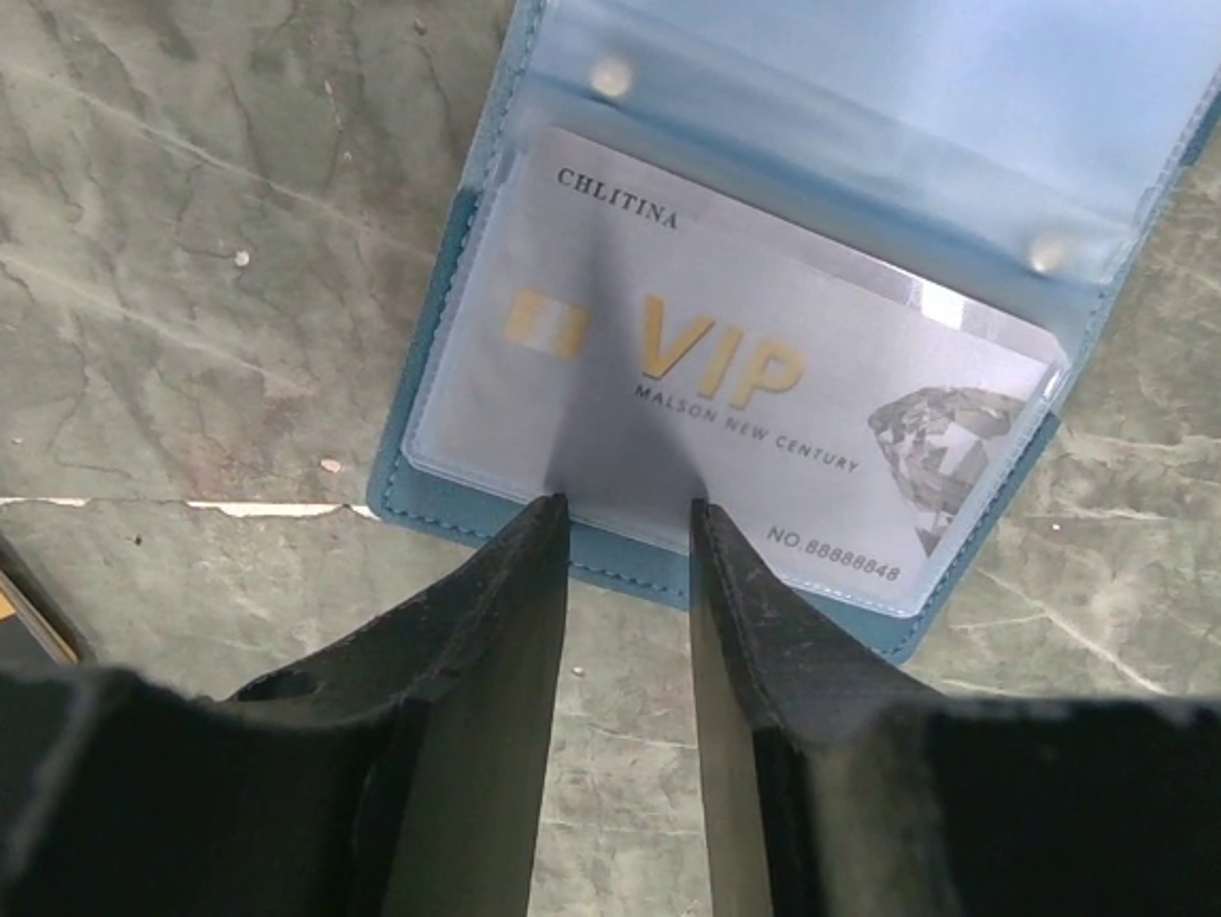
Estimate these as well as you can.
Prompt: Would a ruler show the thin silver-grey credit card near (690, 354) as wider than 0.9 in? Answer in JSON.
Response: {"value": true}

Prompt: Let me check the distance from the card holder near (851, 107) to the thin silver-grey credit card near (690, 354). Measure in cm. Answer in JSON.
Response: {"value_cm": 4.3}

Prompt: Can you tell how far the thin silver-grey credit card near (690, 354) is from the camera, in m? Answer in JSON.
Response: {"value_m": 0.142}

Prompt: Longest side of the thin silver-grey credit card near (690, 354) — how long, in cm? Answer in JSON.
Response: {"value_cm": 9.2}

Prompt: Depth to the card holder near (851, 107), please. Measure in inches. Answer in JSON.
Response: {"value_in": 5.2}

